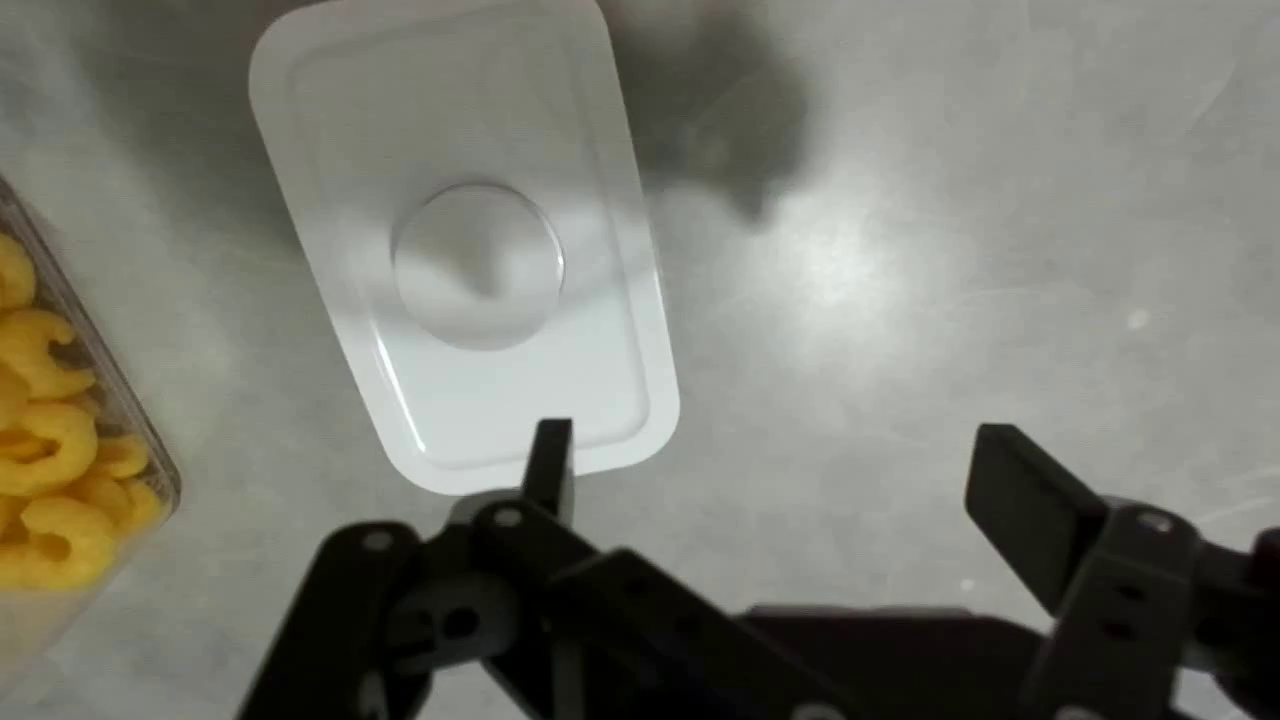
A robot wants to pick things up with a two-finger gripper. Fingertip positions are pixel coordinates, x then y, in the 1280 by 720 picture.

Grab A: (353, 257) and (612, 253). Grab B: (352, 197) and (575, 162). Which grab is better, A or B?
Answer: A

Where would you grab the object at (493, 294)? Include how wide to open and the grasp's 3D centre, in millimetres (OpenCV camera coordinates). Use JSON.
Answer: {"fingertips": [[382, 193], [576, 333]], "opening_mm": 72, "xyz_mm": [-50, -30, 229]}

